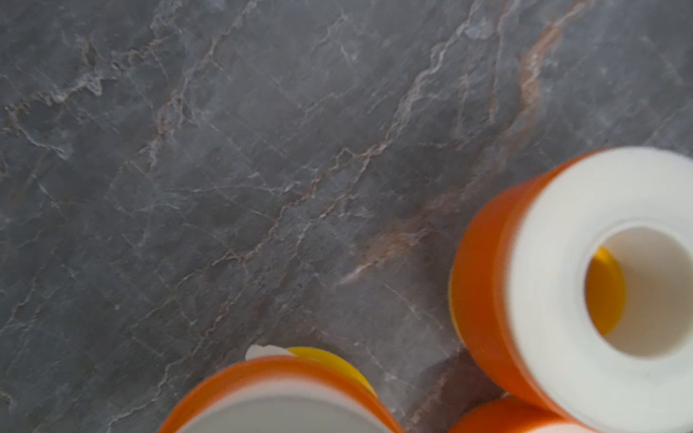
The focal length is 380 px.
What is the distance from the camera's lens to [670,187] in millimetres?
114

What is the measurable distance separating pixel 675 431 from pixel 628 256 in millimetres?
43

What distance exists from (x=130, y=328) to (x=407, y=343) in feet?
0.334

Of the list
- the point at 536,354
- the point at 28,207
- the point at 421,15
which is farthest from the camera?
the point at 421,15

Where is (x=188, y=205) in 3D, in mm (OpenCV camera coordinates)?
(-58, -3, 134)

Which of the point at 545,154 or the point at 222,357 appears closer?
the point at 222,357

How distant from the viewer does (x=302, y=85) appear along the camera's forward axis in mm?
148

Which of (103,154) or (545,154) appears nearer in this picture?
(103,154)

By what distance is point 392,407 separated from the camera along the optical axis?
5.48 inches

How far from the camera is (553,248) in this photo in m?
0.106

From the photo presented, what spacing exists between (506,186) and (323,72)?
79 millimetres

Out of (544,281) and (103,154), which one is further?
(103,154)

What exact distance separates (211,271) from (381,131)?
0.261 feet

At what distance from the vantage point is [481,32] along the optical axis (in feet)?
0.534

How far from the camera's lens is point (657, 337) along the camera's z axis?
0.115m

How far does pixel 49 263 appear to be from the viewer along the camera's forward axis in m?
0.122

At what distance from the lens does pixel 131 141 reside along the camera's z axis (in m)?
0.133

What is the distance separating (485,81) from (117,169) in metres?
0.140

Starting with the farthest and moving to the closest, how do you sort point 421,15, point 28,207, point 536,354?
point 421,15
point 28,207
point 536,354

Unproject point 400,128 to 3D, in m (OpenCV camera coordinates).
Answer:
(0.018, -0.030, 0.152)

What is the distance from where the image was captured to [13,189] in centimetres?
12.3

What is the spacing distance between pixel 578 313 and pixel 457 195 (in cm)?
5.9

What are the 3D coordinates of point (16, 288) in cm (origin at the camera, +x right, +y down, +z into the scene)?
(-12.0, 2.4, 11.9)
